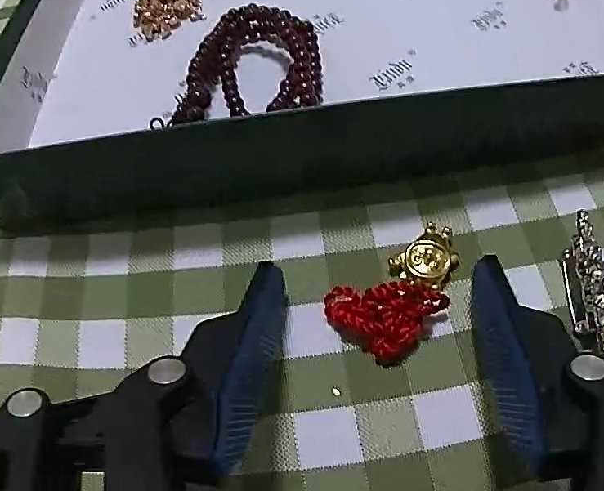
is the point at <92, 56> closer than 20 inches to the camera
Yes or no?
yes

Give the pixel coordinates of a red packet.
red packet not found

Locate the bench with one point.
can't see any bench

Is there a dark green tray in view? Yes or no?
yes

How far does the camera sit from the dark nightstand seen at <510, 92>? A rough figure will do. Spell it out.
not in view

